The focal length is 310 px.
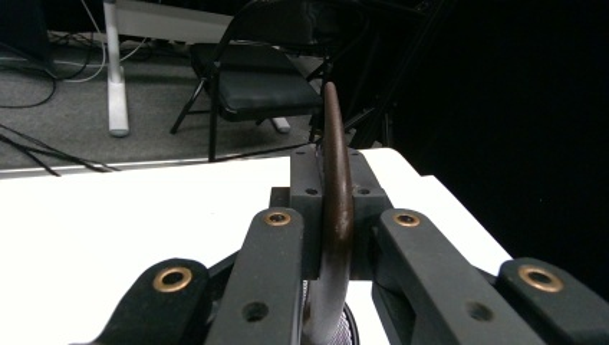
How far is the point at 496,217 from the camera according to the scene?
1084 mm

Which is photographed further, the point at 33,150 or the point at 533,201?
the point at 33,150

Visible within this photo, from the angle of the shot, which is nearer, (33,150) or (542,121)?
(542,121)

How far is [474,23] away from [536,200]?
25.03 inches

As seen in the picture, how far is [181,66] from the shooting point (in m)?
1.759

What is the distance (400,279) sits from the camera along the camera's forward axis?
65mm

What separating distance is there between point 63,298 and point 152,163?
1.044 m

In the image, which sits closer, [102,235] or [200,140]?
[102,235]

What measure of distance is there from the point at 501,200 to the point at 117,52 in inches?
63.72

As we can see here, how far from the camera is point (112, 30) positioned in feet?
4.128

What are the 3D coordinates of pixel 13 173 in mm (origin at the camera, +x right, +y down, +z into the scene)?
(-946, 2, 1007)

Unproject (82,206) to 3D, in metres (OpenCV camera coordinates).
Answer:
(-0.236, 0.036, 0.329)

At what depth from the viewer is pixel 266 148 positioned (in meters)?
1.464

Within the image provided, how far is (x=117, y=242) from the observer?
0.967ft

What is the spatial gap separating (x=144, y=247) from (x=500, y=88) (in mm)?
1150

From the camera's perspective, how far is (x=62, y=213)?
1.042ft

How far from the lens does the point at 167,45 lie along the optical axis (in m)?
1.819
